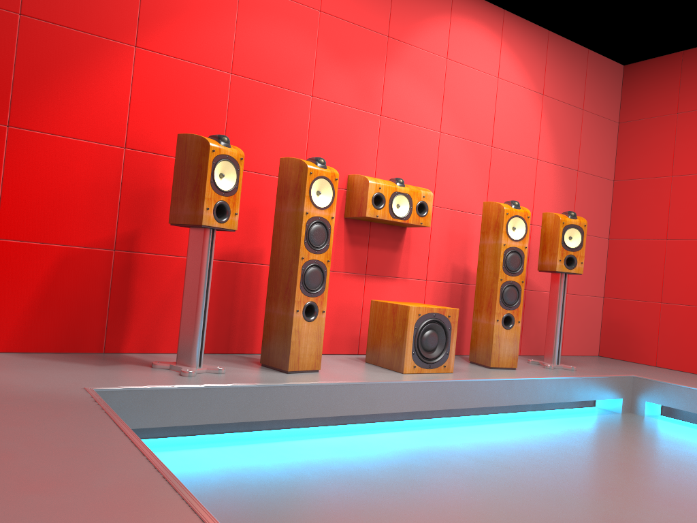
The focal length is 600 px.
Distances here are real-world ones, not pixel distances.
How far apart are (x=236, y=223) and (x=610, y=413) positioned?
2781 millimetres

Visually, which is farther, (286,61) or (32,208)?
(286,61)

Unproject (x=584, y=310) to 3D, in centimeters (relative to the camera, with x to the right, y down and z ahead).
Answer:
(195, 41, 500)

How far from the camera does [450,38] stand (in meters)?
4.08

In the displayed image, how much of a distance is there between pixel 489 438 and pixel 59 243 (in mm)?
2259

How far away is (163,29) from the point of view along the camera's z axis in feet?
9.90

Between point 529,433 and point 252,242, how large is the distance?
180 cm

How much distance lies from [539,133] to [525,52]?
61cm

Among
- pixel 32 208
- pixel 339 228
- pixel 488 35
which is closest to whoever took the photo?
pixel 32 208

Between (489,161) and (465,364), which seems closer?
(465,364)

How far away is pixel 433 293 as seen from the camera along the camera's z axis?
13.4 feet

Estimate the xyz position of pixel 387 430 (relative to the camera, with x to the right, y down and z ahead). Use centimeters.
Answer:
(19, 83, 297)

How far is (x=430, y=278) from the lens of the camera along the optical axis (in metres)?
4.06

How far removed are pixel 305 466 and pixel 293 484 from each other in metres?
0.21

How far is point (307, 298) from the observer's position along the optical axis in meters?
2.89

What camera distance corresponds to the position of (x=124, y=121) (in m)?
2.93

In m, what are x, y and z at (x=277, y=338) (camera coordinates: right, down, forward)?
(-0.34, 0.37, 2.92)

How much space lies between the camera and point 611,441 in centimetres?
317

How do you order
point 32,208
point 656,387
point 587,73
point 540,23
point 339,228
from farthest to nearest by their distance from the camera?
point 587,73 > point 540,23 > point 656,387 > point 339,228 > point 32,208

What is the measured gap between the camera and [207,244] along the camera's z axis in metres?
2.66

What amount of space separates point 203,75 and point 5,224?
121 centimetres

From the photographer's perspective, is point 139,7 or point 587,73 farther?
point 587,73

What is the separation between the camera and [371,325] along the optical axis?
135 inches
